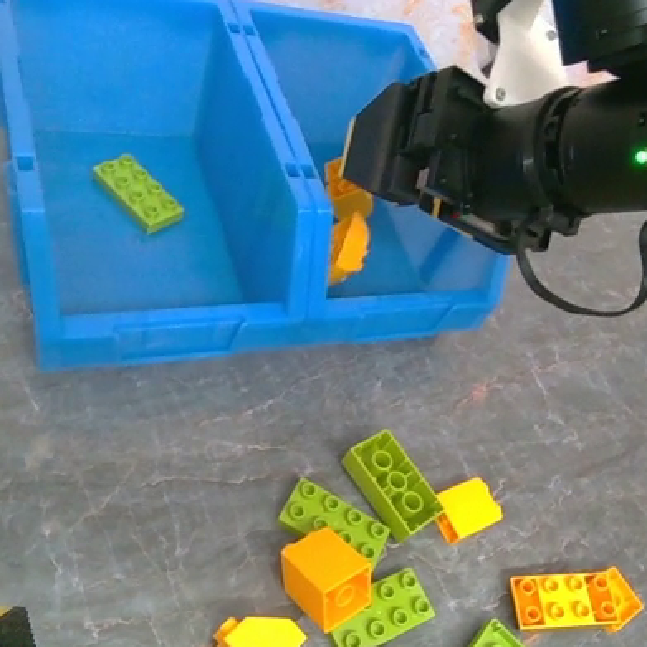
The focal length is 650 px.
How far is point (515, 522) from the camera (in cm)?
44.4
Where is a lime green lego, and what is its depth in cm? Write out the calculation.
Position in the image: (128, 182)
Edges: (106, 161), (169, 224)
Apparent size = √((169 − 106)² + (224 − 161)²) = 89 px
Actual size ≈ 6.6 cm
Depth = focal length × actual size / apparent size = 650 × 6.6 / 89 = 48.2 cm
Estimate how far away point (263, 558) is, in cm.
37.3
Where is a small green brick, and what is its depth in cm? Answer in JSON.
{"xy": [401, 608], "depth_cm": 37.1}
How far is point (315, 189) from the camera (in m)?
0.376
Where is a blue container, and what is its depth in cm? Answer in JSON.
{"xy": [230, 98], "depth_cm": 44.1}
